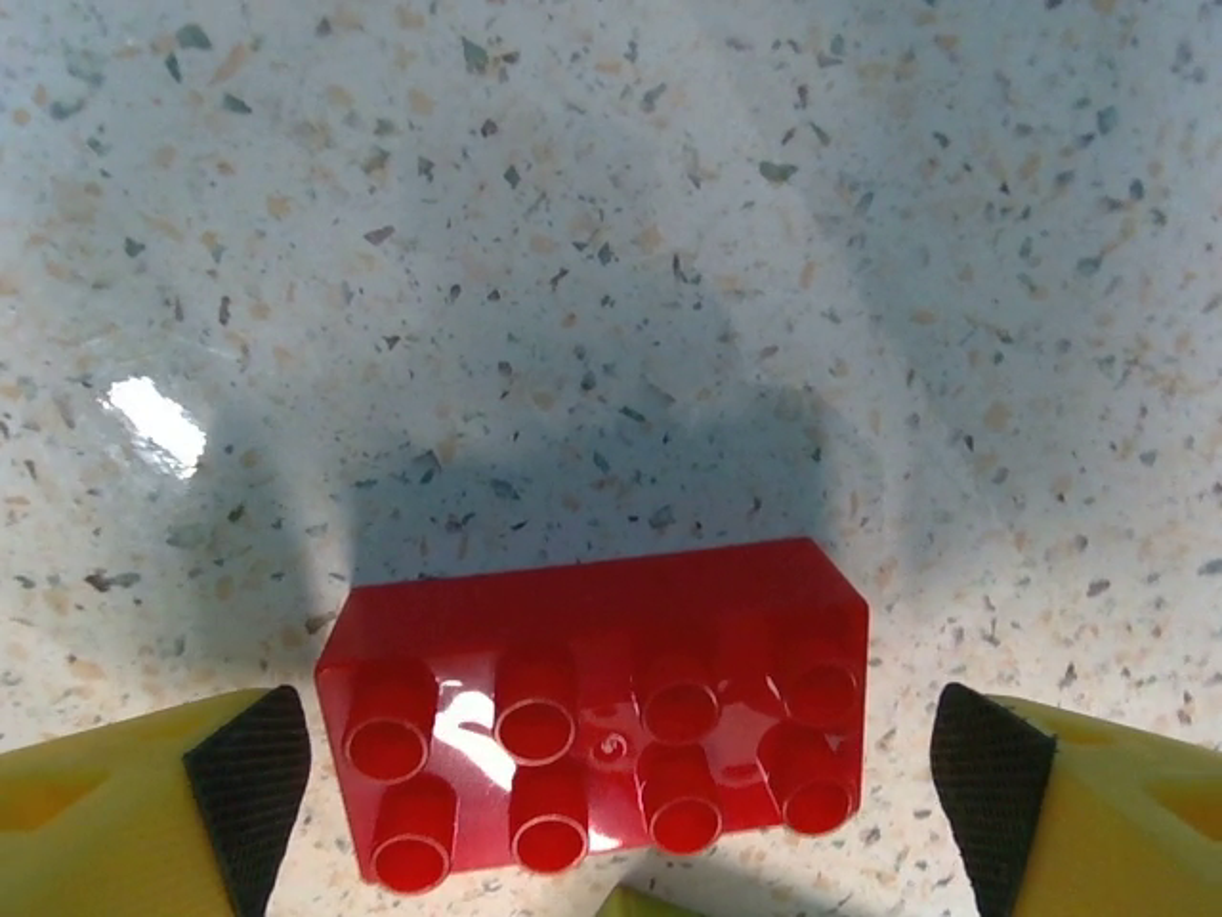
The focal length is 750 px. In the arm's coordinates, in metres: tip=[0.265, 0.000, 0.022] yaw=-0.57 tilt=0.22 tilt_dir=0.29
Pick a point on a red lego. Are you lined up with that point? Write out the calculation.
Red lego: pixel (600, 707)
Where the gripper would land: (620, 730)
Gap right in the picture: about -0.003 m
Gap up in the picture: about 0.006 m
Picture right, in the arm's axes = (cos(yaw), sin(yaw)) = (cos(-0.57), sin(-0.57)) = (0.842, -0.540)
Picture up, in the arm's axes = (-sin(yaw), cos(yaw)) = (0.540, 0.842)
Move = gap right * picture right + gap up * picture up = -0.003 * (0.842, -0.540) + 0.006 * (0.540, 0.842) = (0.001, 0.007) m
Target = tip + move = (0.265, 0.000) + (0.001, 0.007) = (0.266, 0.007) m
Length of the move = sqrt(0.001^2 + 0.007^2) = 0.007 m
Lined up (within 0.02 m)? 0.007 < 0.02, so yes
